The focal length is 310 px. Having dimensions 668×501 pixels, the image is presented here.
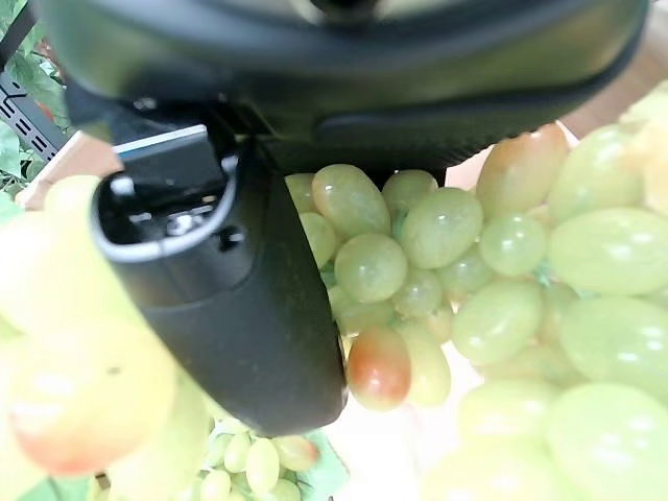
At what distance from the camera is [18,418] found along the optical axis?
7.9 cm

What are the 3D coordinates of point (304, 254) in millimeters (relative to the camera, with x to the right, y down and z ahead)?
(-6, -1, 73)

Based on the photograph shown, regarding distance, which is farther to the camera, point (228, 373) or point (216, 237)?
point (228, 373)

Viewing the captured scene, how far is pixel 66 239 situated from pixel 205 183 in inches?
2.13

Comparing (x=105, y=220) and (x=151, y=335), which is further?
(x=151, y=335)

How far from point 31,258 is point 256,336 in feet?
0.207

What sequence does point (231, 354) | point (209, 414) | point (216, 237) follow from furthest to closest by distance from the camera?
point (209, 414), point (231, 354), point (216, 237)

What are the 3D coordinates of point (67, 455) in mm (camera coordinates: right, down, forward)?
(-69, 52, 82)

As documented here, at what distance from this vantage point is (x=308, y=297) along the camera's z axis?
0.076 m

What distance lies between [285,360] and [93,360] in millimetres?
49

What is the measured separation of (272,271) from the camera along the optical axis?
6.2 cm

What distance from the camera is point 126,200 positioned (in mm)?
55

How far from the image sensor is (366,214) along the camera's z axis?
0.296 ft

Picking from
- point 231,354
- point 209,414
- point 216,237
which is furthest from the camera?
point 209,414

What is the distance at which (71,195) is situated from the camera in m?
0.092

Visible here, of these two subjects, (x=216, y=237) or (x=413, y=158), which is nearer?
(x=216, y=237)

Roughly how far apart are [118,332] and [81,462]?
38mm

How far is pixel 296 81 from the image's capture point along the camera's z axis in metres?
0.048

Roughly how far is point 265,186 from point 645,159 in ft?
0.386

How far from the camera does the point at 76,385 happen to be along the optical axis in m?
0.078

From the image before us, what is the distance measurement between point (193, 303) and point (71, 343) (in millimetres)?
51

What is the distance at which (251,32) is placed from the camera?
42 mm

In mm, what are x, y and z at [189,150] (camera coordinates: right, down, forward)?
(-22, -18, 50)
